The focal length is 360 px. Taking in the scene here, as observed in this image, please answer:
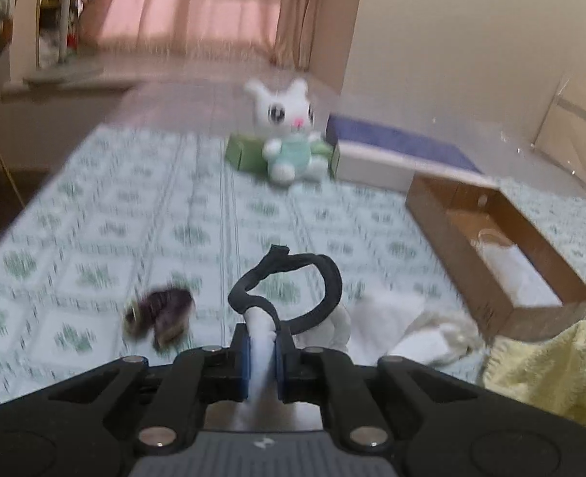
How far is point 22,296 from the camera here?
11.45 inches

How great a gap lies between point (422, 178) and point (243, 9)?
5.718 ft

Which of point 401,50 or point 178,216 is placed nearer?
point 178,216

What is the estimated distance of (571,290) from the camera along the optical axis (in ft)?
1.47

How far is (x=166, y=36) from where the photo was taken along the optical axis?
69.45 inches

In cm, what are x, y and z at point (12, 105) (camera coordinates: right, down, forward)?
(-119.4, -58.8, 113.1)

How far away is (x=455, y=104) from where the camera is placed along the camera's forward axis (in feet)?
4.99

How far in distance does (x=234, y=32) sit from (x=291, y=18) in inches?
13.29

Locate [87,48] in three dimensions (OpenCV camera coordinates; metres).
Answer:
(-1.182, -1.134, 1.659)

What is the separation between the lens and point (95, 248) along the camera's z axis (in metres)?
0.38

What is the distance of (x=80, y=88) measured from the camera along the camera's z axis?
1186 millimetres

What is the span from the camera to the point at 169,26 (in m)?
1.74

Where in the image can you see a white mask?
(261, 350)

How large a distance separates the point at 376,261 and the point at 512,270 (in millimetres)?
226

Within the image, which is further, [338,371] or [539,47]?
[539,47]

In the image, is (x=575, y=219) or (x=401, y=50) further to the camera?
(x=401, y=50)

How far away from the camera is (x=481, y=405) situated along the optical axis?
0.210ft

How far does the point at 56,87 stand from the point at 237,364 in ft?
5.11
